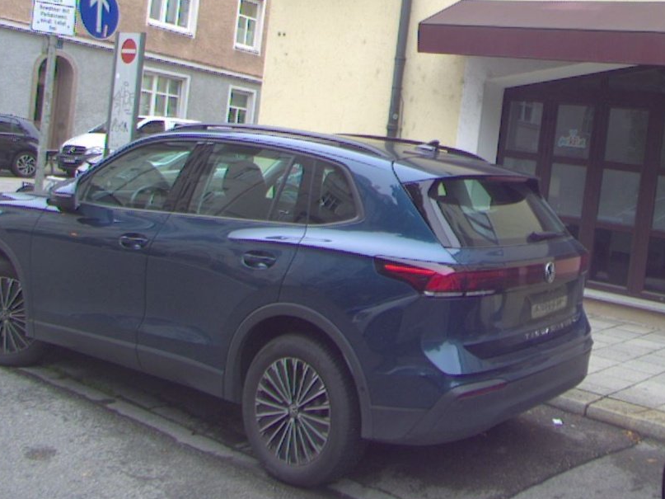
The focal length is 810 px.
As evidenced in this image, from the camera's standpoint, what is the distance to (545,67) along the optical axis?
8.72 m

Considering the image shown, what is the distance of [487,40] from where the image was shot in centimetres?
832

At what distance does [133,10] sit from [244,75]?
4888 mm

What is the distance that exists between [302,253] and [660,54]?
4754 mm

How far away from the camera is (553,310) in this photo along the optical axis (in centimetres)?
414

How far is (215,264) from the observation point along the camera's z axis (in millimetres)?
4389

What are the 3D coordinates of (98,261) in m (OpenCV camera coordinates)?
(-1.28, 0.06, 5.03)

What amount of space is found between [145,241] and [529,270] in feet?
7.01

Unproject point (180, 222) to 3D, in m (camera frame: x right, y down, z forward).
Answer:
(-0.79, -0.15, 4.67)

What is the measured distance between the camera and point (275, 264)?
406cm

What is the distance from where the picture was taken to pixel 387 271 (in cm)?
373

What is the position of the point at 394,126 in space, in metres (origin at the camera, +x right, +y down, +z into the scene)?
(0.76, -1.44, 9.94)

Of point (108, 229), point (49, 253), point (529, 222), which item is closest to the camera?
point (529, 222)

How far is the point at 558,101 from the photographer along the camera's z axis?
9.07m

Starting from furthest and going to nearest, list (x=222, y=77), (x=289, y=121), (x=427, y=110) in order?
(x=222, y=77)
(x=289, y=121)
(x=427, y=110)

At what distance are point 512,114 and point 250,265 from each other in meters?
6.34

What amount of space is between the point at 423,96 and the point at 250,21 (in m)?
24.1

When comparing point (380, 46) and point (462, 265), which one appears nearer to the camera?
point (462, 265)

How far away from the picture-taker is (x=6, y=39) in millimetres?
25402

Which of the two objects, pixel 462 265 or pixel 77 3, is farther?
pixel 77 3

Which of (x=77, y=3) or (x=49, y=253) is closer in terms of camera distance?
(x=49, y=253)

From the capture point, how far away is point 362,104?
10.5 metres

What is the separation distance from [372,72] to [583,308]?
21.5 ft
